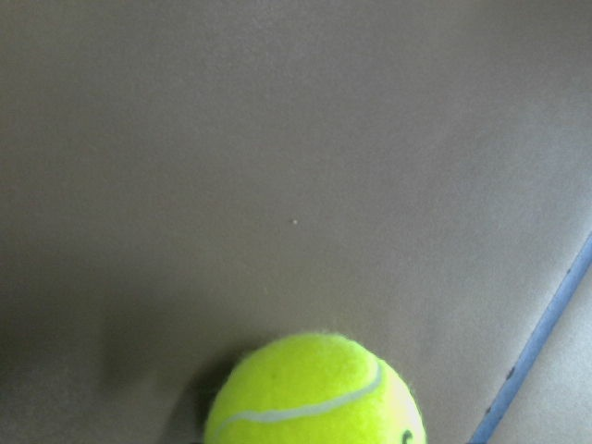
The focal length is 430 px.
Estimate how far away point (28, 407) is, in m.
0.137
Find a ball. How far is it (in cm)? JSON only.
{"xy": [311, 388], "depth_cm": 11.4}
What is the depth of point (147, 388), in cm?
14.8
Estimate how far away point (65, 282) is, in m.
0.135
